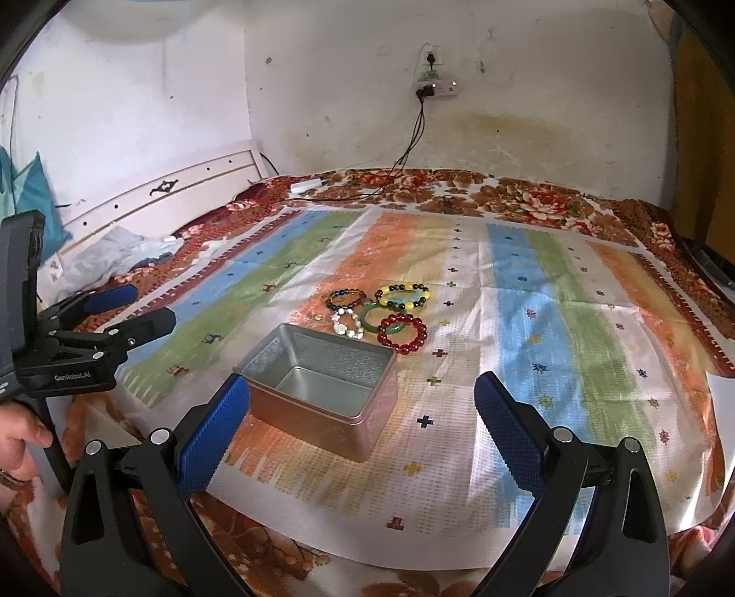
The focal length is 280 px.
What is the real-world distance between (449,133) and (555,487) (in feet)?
4.04

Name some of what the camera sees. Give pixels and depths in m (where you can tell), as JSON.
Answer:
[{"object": "white headboard", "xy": [161, 202], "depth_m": 0.865}, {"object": "green bangle", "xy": [381, 318]}, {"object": "floral blanket", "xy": [506, 188], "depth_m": 0.921}, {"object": "striped mat", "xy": [551, 349], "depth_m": 0.337}]

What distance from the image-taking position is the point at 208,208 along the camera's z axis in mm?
1071

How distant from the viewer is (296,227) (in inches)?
32.21

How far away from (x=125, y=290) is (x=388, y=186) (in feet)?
3.41

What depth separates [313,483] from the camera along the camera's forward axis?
0.21 m

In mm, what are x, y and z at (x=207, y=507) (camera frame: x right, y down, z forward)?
(-152, 198, 183)

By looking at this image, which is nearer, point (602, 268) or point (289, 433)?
point (289, 433)

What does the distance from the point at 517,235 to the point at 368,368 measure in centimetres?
63.1

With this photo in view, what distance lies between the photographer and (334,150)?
1.21 meters

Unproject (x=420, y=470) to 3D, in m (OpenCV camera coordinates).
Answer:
(0.048, 0.151, 0.216)

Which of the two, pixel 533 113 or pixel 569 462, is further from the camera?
pixel 533 113

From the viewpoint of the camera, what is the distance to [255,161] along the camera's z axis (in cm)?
130.8

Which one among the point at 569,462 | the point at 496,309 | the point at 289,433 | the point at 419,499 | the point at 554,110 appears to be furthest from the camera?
the point at 554,110

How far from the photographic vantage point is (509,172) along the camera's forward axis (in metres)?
0.97

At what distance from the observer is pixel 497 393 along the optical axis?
0.09 m

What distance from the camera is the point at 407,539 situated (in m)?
0.16

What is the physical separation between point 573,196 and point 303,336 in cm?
109.4
